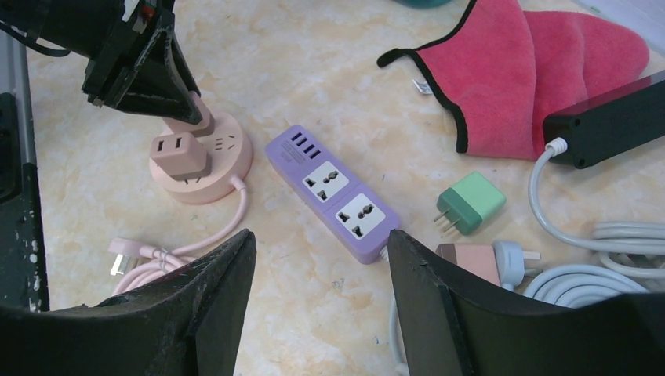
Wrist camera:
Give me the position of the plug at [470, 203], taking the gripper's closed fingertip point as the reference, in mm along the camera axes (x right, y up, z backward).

(125, 9, -150)

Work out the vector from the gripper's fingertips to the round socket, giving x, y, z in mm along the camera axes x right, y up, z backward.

(-109, 70, -217)

